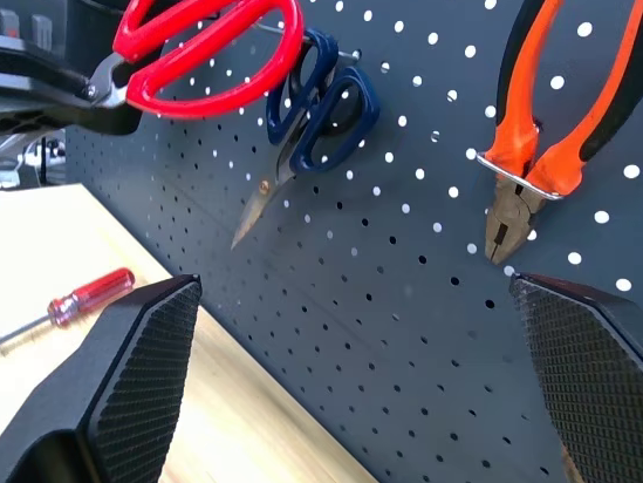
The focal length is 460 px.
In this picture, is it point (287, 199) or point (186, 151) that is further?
point (186, 151)

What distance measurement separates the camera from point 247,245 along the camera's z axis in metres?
0.381

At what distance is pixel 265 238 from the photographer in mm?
364

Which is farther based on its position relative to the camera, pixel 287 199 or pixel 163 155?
pixel 163 155

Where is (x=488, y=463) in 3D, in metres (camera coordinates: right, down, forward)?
(0.104, 0.138, 0.288)

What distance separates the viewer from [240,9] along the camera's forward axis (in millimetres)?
183

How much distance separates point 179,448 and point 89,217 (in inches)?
12.79

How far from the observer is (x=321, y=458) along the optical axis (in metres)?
0.352

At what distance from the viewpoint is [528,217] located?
21.8cm

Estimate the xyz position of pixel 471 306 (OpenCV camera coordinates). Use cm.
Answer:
(8.4, 3.6, 26.2)

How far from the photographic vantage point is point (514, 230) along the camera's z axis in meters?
0.228

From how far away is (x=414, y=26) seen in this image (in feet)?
0.801

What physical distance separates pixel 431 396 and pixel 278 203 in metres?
0.170

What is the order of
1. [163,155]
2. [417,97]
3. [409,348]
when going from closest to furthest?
[417,97] → [409,348] → [163,155]

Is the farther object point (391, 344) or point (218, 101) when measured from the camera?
point (391, 344)

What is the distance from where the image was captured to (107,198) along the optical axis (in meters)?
0.550

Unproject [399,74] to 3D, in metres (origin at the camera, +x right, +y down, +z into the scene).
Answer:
(0.043, -0.091, 0.255)

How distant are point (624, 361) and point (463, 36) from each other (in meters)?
0.200

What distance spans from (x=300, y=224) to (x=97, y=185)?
34.0 cm

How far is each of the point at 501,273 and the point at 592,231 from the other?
4.9 cm

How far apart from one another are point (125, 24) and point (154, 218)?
0.996 feet

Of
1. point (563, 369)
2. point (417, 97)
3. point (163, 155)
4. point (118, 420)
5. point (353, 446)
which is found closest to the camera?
point (118, 420)

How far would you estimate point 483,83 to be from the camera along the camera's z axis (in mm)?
227
